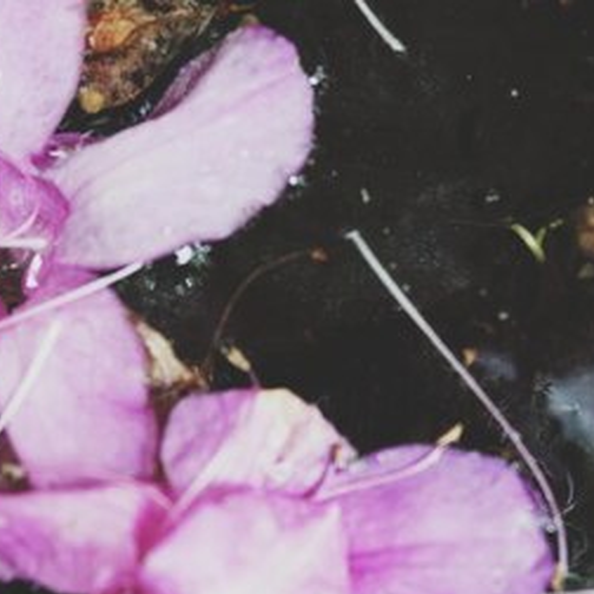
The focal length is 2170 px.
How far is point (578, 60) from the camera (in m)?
0.208
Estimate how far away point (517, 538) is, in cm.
17.7
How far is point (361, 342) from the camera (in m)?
0.198
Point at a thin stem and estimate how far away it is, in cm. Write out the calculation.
Pixel: (477, 394)
Endpoints: (357, 232), (569, 566)
Size in the image = sqrt((569 - 357)**2 + (566 - 232)**2) = 396 px
Actual size ~ 3.6 cm
Depth = focal length * actual size / size in the image = 2170 * 3.6 / 396 = 19.7 cm
